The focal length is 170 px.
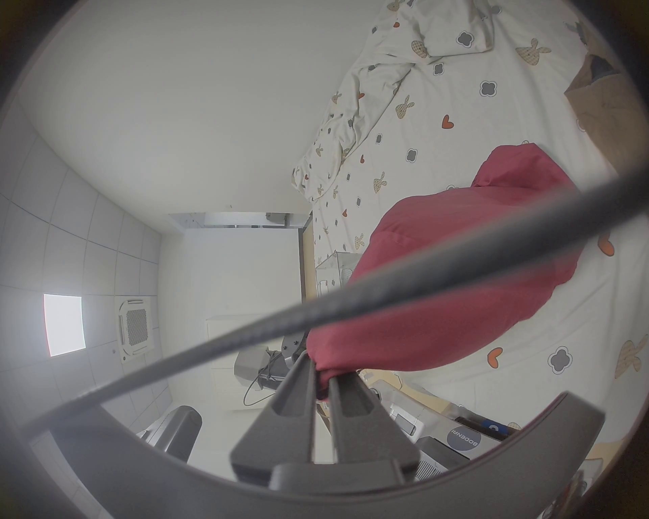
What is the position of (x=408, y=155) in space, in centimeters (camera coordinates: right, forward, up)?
(25.9, 45.9, 32.2)

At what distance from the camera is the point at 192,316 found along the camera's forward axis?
252.2 cm

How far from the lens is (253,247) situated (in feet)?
10.682

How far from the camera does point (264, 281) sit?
3169 millimetres

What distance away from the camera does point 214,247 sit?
296.8cm

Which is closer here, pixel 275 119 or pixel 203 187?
pixel 275 119

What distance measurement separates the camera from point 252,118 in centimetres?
91.9

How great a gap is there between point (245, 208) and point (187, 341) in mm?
2424

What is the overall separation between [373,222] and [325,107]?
863 mm

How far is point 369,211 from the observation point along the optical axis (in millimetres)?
689

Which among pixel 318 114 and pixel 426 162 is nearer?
pixel 426 162

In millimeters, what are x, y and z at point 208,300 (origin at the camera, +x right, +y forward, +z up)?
(-2029, 2702, -699)

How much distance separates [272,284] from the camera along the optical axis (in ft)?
10.535

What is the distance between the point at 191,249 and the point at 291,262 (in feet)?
6.413

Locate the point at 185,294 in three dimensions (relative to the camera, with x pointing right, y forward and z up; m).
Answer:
(-2.433, 2.568, -0.606)

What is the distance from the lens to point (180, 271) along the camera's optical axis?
8.615ft

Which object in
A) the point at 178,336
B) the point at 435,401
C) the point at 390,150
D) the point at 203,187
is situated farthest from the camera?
the point at 178,336

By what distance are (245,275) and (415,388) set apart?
10.361 ft

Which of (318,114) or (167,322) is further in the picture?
(167,322)

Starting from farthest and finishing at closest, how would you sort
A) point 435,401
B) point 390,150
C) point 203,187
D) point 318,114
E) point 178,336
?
1. point 178,336
2. point 203,187
3. point 318,114
4. point 390,150
5. point 435,401

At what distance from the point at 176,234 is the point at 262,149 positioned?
8.589 feet

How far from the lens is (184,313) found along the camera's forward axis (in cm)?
248.5

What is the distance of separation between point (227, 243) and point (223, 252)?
20.2 cm
